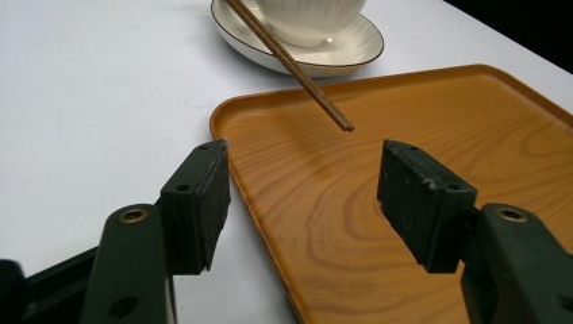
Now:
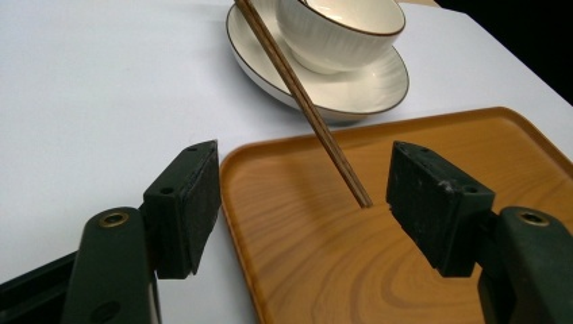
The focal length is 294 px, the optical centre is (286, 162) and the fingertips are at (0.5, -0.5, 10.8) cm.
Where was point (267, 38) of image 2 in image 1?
[250, 17]
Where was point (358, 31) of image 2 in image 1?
out of view
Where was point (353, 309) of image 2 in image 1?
[346, 223]
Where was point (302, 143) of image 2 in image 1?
[289, 95]
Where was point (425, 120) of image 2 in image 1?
[406, 76]
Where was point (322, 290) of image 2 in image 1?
[315, 208]
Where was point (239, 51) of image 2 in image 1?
[227, 30]
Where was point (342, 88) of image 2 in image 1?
[324, 56]
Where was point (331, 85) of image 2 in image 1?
[314, 54]
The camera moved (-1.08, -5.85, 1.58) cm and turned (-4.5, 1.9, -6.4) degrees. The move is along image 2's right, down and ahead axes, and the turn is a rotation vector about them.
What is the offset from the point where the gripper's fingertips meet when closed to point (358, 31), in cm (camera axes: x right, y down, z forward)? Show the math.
Same point in image 1: out of view, so can't triangulate
Estimated depth ≈ 21.7 cm
Right of the camera = (x - centre x) * depth / focal length = (358 - 286) * 21.7 / 294 = 5.3 cm
Down from the camera = (y - centre y) * depth / focal length = (31 - 162) * 21.7 / 294 = -9.7 cm
From the fingertips = (right, down, depth) - fingertips = (5.3, -9.7, 21.7) - (0.5, -0.5, 10.8) = (4.8, -9.2, 10.9) cm
Between the fingers? no
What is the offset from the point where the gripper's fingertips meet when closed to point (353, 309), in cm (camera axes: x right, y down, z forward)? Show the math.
Same point in image 1: (346, 223)
Lens distortion: small
Without the rotation = (346, 223) rotated by (4.5, -1.9, 6.4) degrees = (329, 205)
Disparity in y = 205 - 309 = -104 px
Pixels from centre = 205 - 162 = 43 px
Depth = (focal length * move down - pixels from centre * move ahead) / disparity = (294 * (-5.85) - 43 * 1.58) / (-104) = (-1719.9 - 67.94) / (-104) = -1787.84 / (-104) = 17.2 cm
Right of the camera = (x - centre x) * depth / focal length = (353 - 286) * 17.2 / 294 = 3.9 cm
Down from the camera = (y - centre y) * depth / focal length = (309 - 162) * 17.2 / 294 = 8.6 cm
From the fingertips = (right, down, depth) - fingertips = (3.9, 8.6, 17.2) - (0.5, -0.5, 10.8) = (3.4, 9.1, 6.4) cm
Between the fingers? no
